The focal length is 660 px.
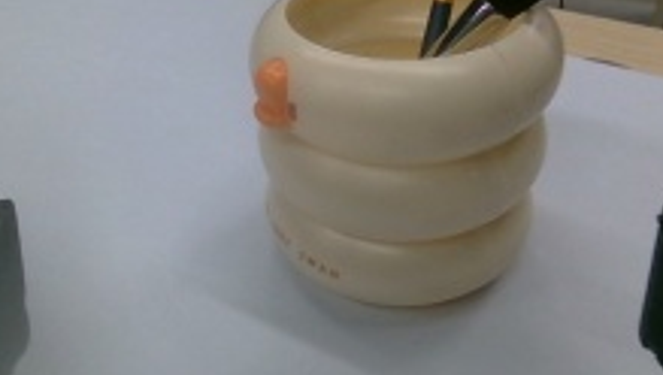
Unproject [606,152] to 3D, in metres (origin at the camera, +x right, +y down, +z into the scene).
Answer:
(0.126, -0.016, 0.313)

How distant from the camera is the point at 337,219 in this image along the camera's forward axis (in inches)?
8.57

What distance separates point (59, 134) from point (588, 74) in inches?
11.38

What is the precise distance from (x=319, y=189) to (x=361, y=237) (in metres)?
0.022

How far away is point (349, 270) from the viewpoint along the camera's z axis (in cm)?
22.7

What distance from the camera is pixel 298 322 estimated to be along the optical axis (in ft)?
0.783

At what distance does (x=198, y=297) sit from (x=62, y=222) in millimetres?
82

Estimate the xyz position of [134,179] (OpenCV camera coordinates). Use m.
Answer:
(-0.094, -0.004, 0.307)

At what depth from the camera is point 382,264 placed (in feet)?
0.730

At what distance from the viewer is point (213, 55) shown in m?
0.403

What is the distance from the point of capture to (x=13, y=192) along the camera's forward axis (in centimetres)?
30.3

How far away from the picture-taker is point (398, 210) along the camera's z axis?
0.206m

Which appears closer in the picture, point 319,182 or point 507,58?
point 507,58

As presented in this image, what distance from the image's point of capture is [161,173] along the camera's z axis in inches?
12.24

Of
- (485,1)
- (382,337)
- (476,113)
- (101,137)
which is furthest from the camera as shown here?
(101,137)

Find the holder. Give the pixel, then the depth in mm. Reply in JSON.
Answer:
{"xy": [407, 128], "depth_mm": 186}

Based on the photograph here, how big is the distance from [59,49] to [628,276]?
0.354 meters

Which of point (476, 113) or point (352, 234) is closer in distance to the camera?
point (476, 113)
